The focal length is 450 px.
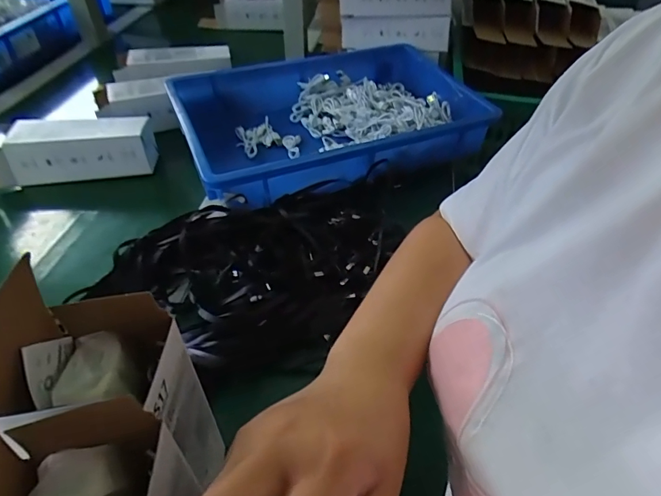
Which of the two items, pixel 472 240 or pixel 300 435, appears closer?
pixel 300 435

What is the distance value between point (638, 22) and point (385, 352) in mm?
234

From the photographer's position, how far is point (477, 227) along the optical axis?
1.136 feet

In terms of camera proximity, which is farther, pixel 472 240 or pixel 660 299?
pixel 472 240

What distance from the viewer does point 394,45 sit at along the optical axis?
800mm

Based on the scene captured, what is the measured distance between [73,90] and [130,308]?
832 mm

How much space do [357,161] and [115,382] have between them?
16.11 inches

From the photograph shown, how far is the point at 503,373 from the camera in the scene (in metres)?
0.215

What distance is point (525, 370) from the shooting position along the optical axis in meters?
0.209

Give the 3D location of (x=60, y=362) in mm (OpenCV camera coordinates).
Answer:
(-146, 62, 252)

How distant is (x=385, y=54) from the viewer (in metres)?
0.797

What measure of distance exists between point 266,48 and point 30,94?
58.8 cm

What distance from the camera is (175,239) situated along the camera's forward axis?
50.2 cm

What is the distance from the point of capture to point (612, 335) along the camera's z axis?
0.187 metres

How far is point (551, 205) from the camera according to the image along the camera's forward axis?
233 mm

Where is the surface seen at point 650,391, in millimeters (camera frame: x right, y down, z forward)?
(125, 56, 166)

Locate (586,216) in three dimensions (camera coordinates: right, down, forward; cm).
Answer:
(12.6, -1.5, 21.1)

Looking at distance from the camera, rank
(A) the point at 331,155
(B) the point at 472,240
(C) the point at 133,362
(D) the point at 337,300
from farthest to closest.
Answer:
(A) the point at 331,155
(D) the point at 337,300
(B) the point at 472,240
(C) the point at 133,362

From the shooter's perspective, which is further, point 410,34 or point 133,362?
point 410,34

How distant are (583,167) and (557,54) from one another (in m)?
0.787

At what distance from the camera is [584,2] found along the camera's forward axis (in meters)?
0.840

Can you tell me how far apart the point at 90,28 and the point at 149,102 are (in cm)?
44.5

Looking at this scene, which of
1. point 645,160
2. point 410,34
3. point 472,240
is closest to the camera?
point 645,160
